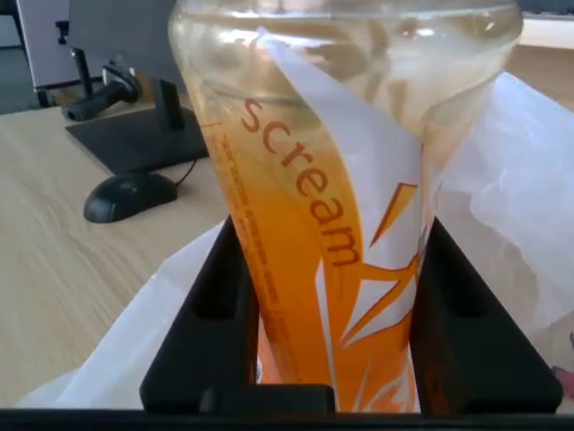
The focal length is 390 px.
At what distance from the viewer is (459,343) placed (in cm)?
7.3

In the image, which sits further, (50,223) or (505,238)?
(50,223)

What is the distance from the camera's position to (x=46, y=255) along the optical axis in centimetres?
31.9

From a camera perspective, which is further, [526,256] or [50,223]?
[50,223]

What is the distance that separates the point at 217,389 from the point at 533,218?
182 mm

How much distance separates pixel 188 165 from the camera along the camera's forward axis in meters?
0.465

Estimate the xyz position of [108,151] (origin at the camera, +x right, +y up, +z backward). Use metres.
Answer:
(-0.223, 0.080, -0.490)

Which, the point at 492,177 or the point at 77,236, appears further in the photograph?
the point at 77,236

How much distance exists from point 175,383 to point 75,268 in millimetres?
275

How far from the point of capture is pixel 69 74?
0.998 m

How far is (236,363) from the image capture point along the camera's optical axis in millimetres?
72

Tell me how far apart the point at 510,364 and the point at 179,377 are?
0.195 feet

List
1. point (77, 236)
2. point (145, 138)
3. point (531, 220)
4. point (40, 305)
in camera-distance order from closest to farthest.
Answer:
point (531, 220)
point (40, 305)
point (77, 236)
point (145, 138)

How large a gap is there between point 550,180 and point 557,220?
0.020 metres

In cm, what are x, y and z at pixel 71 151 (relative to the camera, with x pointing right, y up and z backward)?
(-28.1, 8.3, -51.2)

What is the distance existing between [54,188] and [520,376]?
18.19 inches

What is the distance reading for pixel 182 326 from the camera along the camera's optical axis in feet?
0.257

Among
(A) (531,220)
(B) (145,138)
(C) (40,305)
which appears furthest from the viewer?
(B) (145,138)

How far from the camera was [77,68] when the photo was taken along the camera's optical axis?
0.992 metres

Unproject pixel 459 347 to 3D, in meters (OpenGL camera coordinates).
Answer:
(0.033, -0.025, -0.072)

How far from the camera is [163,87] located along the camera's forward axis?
52.3 cm

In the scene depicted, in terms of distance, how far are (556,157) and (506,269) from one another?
6.2cm

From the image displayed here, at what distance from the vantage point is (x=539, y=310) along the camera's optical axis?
0.635 ft
